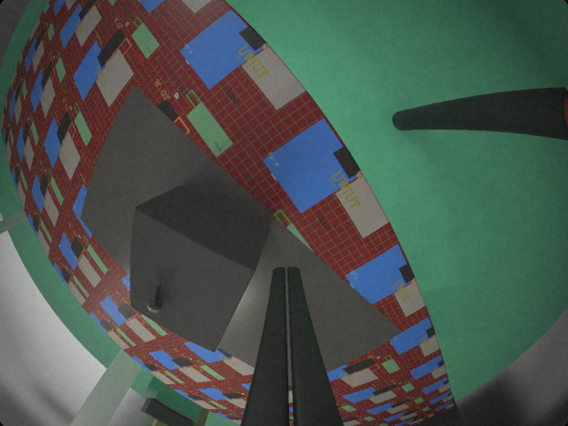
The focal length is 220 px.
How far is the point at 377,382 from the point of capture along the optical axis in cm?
31.6

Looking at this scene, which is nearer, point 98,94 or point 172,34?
point 172,34

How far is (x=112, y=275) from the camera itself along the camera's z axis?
0.917 feet

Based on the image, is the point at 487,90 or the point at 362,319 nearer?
the point at 362,319

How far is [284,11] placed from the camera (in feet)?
2.310

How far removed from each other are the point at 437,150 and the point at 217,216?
1081 mm

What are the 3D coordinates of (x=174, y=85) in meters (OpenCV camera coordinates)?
(-0.113, -0.132, 0.181)

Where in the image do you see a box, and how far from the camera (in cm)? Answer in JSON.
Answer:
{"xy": [193, 263], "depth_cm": 15.3}

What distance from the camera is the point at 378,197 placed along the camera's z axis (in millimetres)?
960

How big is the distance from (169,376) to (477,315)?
6.910ft

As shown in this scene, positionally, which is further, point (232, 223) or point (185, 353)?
point (185, 353)

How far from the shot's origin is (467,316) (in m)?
1.178

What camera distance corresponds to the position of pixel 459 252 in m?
1.011

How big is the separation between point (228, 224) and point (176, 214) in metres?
0.048

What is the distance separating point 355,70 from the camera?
78.1cm

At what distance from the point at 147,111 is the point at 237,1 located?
1.044 meters

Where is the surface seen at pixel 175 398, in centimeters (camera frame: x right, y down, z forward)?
(-94.6, 161.1, 125.7)

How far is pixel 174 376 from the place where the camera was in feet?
1.239
